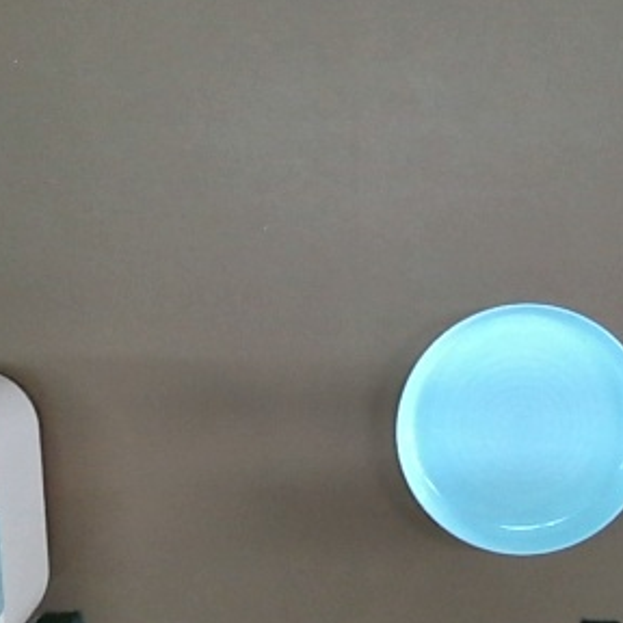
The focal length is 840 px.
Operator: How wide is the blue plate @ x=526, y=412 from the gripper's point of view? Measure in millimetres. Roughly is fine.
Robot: Roughly 183mm
